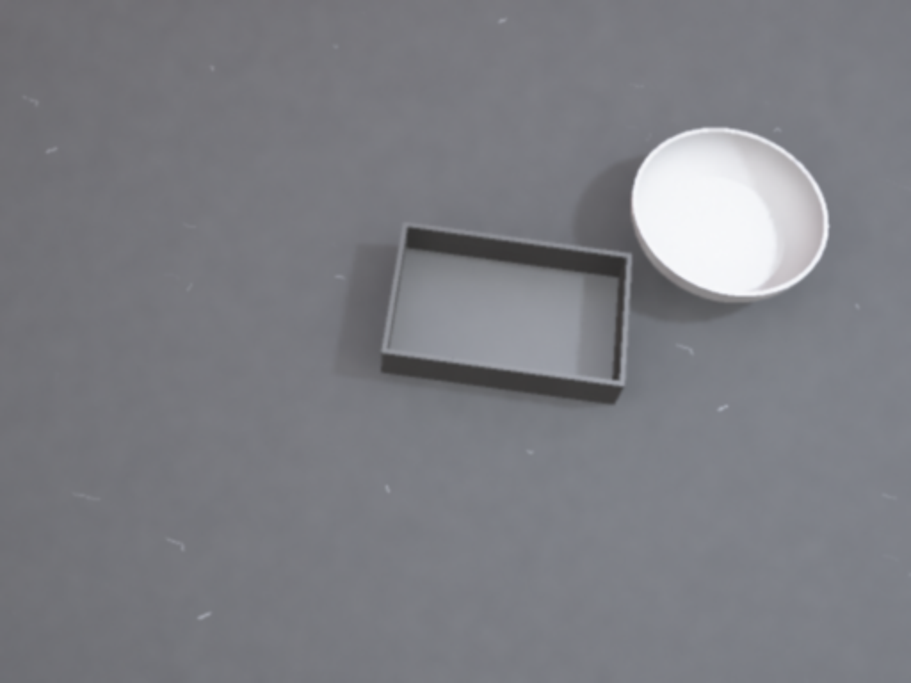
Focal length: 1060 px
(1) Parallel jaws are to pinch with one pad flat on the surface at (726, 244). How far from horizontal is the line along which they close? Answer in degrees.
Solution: Approx. 90°.
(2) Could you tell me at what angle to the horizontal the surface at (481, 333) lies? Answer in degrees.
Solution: Approx. 0°.
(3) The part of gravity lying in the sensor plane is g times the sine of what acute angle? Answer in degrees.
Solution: Approx. 26°.
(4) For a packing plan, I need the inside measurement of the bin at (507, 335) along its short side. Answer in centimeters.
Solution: Approx. 6.6 centimeters.
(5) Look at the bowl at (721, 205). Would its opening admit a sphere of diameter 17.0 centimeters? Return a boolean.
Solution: False
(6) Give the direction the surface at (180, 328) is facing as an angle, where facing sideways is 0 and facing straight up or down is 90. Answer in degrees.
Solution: Approx. 90°.
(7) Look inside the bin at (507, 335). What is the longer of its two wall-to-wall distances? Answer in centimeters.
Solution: Approx. 10.7 centimeters.
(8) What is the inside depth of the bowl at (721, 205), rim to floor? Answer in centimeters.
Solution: Approx. 2.3 centimeters.
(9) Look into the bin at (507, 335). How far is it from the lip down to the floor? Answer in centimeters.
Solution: Approx. 2.0 centimeters.
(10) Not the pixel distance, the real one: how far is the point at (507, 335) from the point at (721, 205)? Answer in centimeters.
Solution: Approx. 13.6 centimeters.
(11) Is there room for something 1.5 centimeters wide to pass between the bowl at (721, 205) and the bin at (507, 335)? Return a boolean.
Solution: False
